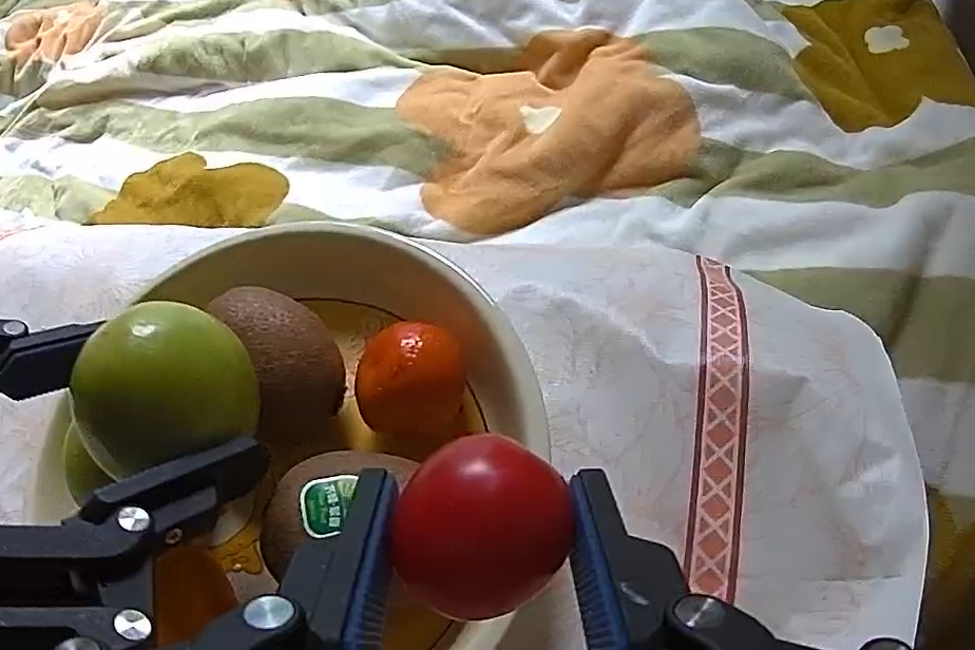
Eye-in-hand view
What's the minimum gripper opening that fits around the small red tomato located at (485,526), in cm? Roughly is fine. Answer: Around 3 centimeters.
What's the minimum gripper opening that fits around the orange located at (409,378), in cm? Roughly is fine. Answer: Around 4 centimeters.
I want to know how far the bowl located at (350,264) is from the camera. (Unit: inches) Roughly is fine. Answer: Around 10 inches.
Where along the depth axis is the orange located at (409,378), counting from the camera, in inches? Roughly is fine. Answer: Around 8 inches.
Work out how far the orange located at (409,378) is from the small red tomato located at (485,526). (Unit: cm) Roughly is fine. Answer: Around 10 centimeters.
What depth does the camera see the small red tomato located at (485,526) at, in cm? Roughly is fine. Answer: Around 10 centimeters.
